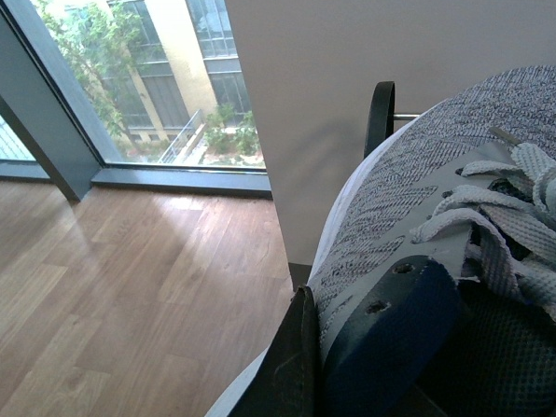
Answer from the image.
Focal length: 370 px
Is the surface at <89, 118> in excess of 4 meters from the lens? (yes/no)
no

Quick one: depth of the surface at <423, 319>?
0.07 meters

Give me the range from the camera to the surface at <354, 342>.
0.07 meters

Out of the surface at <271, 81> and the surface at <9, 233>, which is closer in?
the surface at <271, 81>

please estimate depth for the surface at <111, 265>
1.21 meters

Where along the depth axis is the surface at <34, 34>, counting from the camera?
1.30 meters

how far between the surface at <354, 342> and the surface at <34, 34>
1.62 meters

